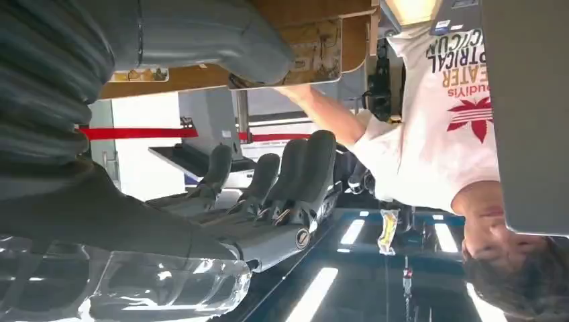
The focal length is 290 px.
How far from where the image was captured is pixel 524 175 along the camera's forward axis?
172mm

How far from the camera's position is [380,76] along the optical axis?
2.093 meters

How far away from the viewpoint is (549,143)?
0.169 m

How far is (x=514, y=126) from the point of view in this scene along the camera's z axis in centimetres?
17.9

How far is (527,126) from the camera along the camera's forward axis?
175mm

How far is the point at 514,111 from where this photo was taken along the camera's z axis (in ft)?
0.591

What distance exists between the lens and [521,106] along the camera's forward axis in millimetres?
179

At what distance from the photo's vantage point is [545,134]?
0.559 feet

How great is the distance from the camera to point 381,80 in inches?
81.88
